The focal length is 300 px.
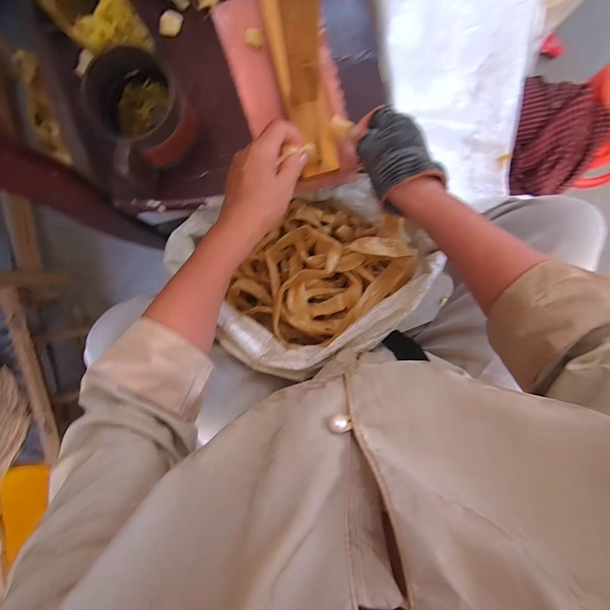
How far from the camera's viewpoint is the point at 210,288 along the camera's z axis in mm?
288

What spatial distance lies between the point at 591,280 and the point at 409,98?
1.359ft

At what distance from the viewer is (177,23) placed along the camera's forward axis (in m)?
0.37

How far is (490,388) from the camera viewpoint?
0.559ft

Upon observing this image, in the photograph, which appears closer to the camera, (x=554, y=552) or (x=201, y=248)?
(x=554, y=552)

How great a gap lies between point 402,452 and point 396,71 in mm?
570

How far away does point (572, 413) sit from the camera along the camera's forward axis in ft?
0.50

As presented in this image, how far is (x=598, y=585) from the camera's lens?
120mm

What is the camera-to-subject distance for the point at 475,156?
552mm

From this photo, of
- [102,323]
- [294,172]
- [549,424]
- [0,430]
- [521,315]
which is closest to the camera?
[549,424]

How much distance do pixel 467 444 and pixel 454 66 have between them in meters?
0.64

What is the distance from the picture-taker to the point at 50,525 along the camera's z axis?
0.18m

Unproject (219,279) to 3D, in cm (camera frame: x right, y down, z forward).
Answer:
(-8.3, -2.5, 28.9)

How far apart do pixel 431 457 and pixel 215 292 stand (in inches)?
8.89

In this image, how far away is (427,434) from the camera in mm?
168

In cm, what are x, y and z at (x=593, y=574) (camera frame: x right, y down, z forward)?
(11.9, 11.1, 12.2)

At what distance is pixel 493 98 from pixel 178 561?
2.500 feet

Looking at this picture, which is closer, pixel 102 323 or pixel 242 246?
pixel 242 246

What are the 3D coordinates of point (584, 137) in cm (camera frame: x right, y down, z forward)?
(49.1, -29.3, 52.2)

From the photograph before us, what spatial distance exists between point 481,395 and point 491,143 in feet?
1.89

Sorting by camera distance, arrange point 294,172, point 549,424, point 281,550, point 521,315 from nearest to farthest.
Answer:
1. point 281,550
2. point 549,424
3. point 521,315
4. point 294,172

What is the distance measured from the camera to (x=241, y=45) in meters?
0.36
